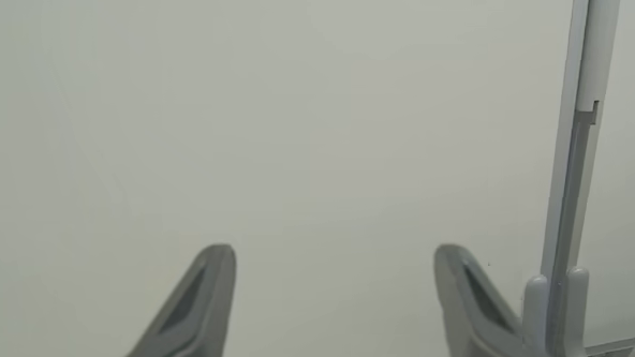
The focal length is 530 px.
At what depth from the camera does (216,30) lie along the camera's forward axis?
560mm

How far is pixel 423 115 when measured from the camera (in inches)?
25.63

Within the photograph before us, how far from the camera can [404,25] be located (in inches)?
24.26

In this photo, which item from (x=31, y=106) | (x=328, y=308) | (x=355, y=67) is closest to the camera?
(x=31, y=106)

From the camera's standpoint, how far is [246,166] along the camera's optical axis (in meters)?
0.603

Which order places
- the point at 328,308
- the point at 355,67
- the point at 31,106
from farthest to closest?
the point at 328,308, the point at 355,67, the point at 31,106

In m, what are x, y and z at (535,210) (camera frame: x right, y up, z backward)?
(0.319, -0.046, -0.743)

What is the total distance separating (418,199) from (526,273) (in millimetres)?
237

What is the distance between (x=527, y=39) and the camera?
667mm

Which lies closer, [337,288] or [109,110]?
[109,110]

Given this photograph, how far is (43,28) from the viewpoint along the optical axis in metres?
0.516

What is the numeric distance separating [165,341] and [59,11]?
0.520 m

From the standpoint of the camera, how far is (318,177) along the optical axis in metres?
0.631

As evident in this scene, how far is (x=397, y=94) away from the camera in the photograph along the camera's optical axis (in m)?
0.635

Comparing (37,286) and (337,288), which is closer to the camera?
(37,286)

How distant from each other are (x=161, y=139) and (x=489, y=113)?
0.407 m

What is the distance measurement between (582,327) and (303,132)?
1.917 ft

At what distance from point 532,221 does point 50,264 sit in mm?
627

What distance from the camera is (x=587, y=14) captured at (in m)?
0.694

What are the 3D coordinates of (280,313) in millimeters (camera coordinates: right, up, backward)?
(-47, -173, -663)

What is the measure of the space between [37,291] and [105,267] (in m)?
0.074

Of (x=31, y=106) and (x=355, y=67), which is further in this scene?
(x=355, y=67)

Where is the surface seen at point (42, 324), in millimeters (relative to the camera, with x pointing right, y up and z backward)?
(-303, -161, -580)
